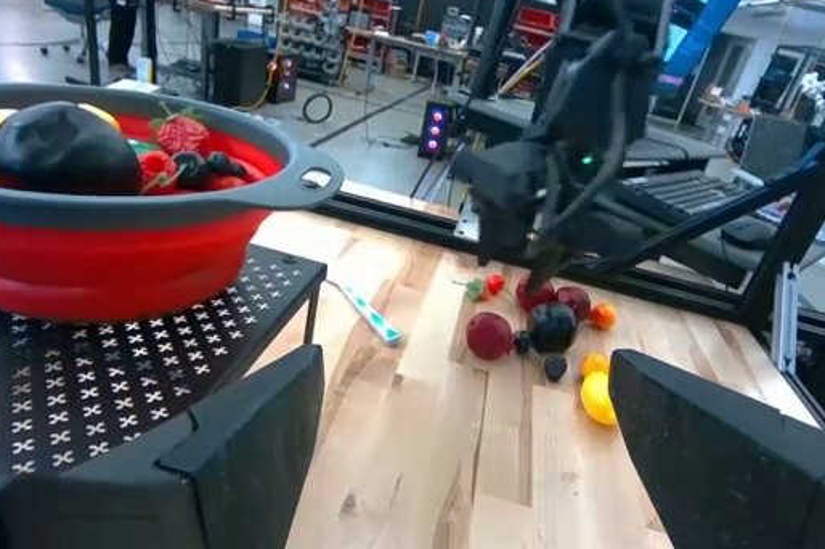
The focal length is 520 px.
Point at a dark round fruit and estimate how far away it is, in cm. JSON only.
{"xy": [551, 320], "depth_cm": 46.6}
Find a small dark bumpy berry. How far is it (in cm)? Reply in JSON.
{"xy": [554, 370], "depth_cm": 43.1}
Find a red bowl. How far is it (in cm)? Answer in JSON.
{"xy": [61, 257], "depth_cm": 19.6}
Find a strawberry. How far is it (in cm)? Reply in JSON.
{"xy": [158, 169], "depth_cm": 25.5}
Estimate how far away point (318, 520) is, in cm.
28.8
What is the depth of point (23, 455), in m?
0.178
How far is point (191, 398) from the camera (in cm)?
21.6
